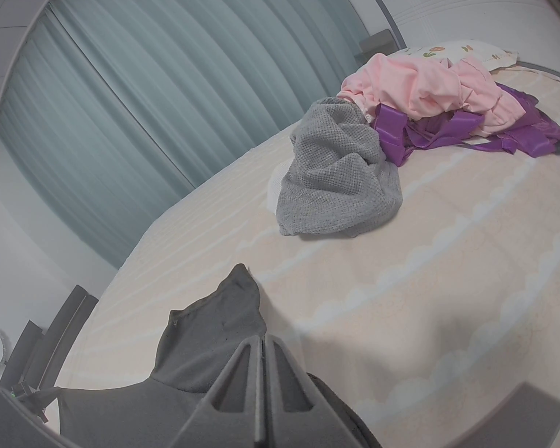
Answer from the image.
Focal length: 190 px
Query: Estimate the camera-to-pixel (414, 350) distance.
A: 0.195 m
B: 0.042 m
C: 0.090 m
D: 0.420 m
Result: C: 0.090 m
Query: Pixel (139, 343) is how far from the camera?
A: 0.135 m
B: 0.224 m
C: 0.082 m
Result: B: 0.224 m
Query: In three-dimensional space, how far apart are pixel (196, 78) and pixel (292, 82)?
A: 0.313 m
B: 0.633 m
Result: B: 0.633 m
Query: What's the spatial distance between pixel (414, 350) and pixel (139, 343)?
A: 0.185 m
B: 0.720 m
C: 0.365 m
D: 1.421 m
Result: C: 0.365 m
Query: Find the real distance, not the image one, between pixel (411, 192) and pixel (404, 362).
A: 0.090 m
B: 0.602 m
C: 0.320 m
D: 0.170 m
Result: D: 0.170 m
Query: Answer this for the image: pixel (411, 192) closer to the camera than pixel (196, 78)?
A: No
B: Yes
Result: B: Yes
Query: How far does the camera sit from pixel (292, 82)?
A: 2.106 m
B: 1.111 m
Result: B: 1.111 m
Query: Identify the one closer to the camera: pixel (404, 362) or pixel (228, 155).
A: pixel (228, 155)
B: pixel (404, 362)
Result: B: pixel (404, 362)
